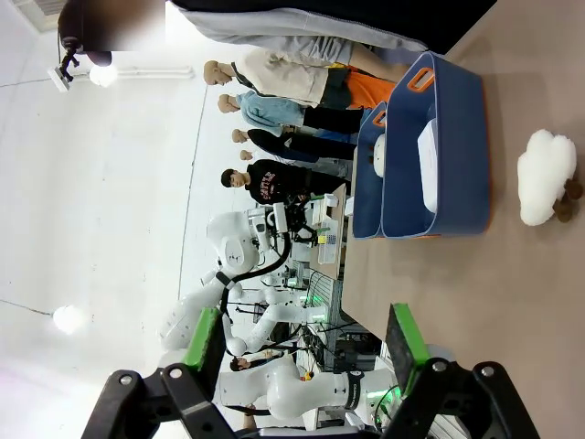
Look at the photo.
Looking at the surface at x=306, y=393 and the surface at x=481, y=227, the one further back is the surface at x=306, y=393.
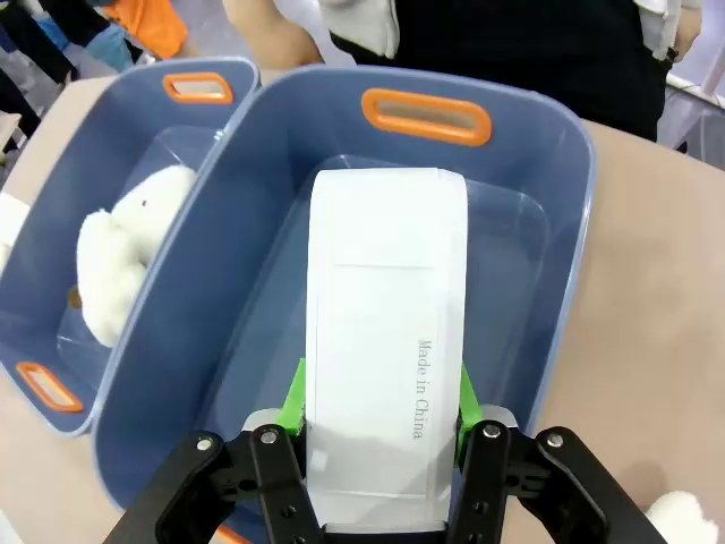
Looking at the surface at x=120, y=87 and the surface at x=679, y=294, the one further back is the surface at x=120, y=87.
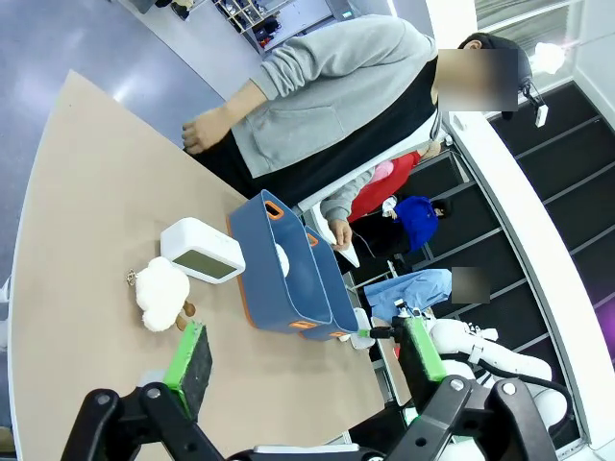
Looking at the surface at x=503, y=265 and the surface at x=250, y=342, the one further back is the surface at x=503, y=265.
